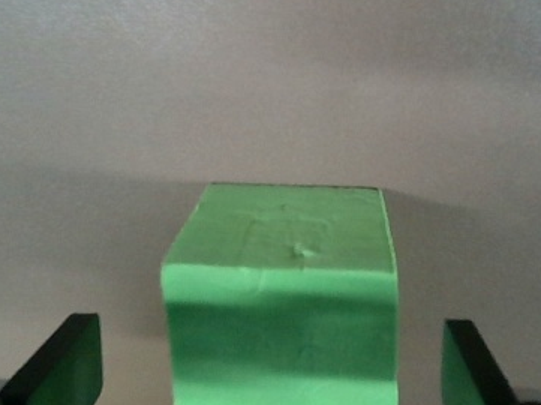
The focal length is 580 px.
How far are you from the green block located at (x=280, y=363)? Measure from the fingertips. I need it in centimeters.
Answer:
Around 1.5 centimeters to the green block located at (x=280, y=363).
